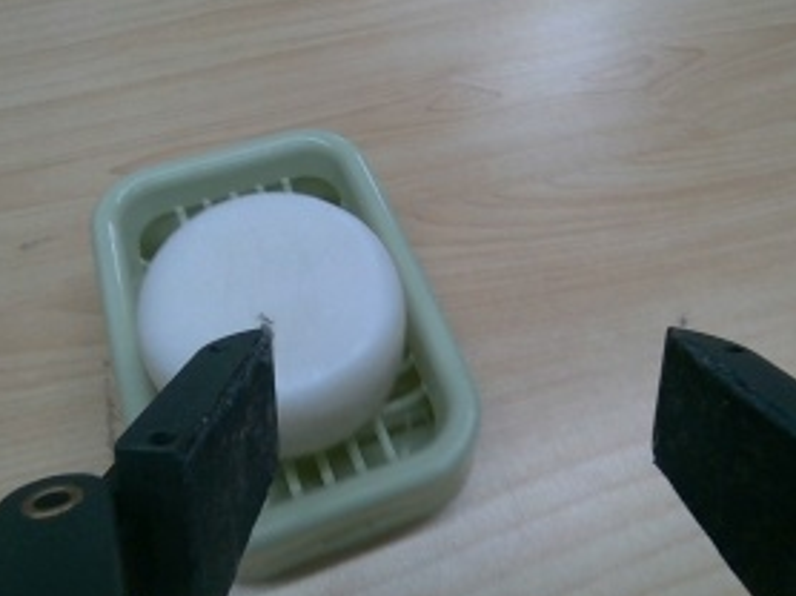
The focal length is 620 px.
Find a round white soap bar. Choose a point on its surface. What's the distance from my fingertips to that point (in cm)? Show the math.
Where the fingertips would meet: at (454, 376), depth: about 11.4 cm
Round white soap bar: at (276, 262), depth: about 15.6 cm
Ahead = object depth - fingertip depth = 15.6 - 11.4 = 4.2 cm
Right of the fingertips: about -4.1 cm
Down from the fingertips: about -2.6 cm
Straight-line distance = sqrt(ahead^2 + right^2 + down^2) = sqrt(4.2^2 + (-4.1)^2 + (-2.6)^2) = 6.4 cm
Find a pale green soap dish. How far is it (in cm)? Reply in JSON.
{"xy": [362, 488], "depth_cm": 14.5}
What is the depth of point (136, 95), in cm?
25.0
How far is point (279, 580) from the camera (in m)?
0.165
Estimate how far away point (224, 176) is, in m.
0.196
